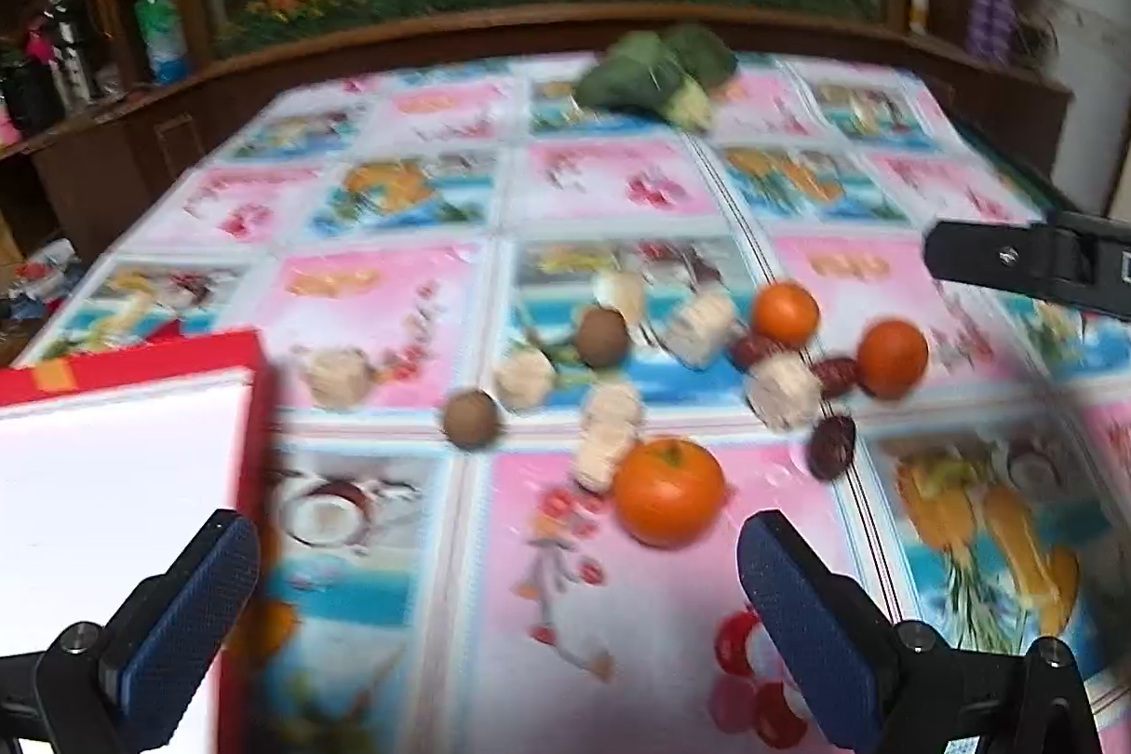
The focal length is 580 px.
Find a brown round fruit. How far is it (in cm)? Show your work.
Position in the image: (599, 341)
Edges: (594, 307), (608, 367)
Apparent size = √((608 − 594)² + (367 − 307)²) = 62 px
True size ≈ 2.4 cm
Distance from the camera = focal length × true size ÷ apparent size = 580 × 2.4 ÷ 62 = 22.5 cm
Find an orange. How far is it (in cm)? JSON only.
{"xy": [667, 483], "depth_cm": 15.5}
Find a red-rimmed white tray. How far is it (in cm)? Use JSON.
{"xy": [16, 500], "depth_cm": 18.2}
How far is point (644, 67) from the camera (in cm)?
42.1
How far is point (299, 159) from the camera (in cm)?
45.9
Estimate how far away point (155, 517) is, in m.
0.182
